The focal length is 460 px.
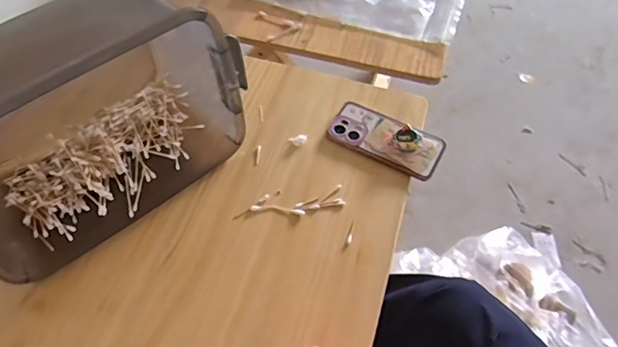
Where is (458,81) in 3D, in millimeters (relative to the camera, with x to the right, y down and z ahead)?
(476, -298, 1522)

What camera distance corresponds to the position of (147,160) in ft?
2.145

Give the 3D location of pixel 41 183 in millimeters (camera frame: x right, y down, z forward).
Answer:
(-368, 14, 603)

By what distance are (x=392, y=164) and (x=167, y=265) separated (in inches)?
13.39

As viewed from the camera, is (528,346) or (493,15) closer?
(528,346)

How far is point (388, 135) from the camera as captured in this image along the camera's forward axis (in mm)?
695

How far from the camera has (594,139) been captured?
145.9 centimetres

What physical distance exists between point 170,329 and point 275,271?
14.3 cm

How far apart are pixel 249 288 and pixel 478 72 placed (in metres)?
1.270

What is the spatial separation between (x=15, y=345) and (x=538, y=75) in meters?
1.625

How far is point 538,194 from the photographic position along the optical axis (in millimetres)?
1319

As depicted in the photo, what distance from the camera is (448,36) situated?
0.836 m

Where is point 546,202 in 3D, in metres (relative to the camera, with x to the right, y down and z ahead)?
(0.630, 0.075, 1.306)

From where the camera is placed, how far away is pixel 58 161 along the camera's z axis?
611 millimetres

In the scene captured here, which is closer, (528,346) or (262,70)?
(528,346)

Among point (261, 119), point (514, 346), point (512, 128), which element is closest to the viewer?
point (514, 346)

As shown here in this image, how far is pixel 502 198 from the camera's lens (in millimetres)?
1312

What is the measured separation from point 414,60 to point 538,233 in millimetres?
685

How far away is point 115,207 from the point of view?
61.6 cm

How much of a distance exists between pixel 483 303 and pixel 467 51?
4.068 ft

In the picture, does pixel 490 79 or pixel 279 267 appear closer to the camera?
pixel 279 267

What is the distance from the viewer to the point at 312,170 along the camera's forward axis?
0.676 m

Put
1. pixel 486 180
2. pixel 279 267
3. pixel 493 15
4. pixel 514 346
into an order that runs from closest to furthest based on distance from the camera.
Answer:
pixel 514 346 → pixel 279 267 → pixel 486 180 → pixel 493 15
